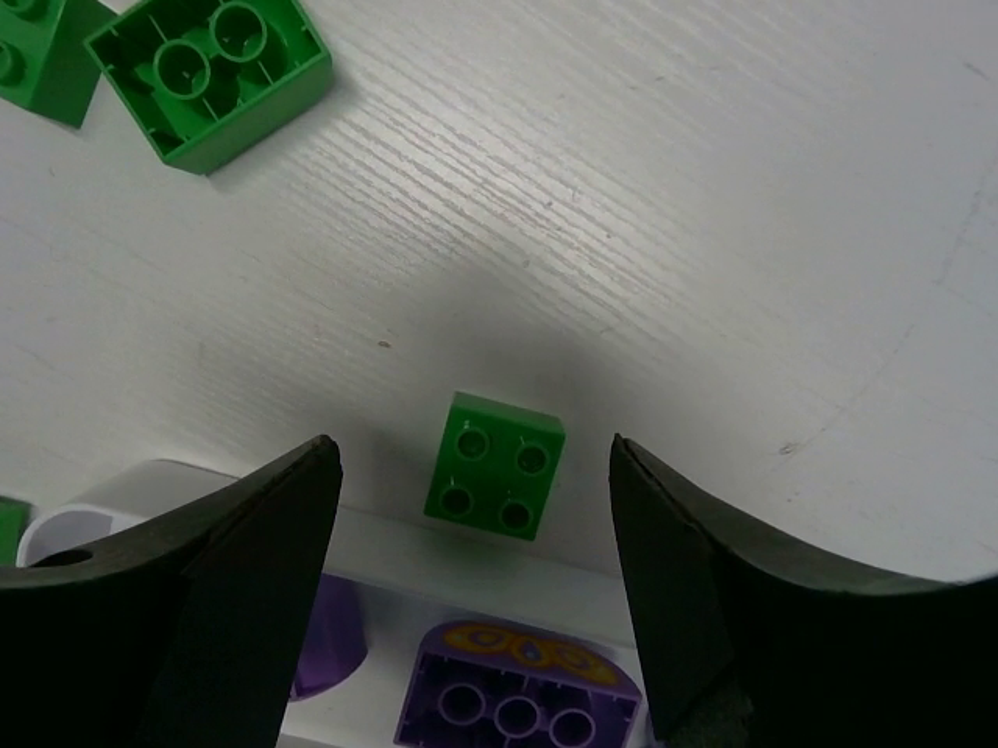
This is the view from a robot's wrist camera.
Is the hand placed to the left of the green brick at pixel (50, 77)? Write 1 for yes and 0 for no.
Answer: 0
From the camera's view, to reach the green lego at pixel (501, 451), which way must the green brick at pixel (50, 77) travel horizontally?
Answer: right
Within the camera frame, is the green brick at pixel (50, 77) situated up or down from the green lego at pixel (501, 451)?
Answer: up
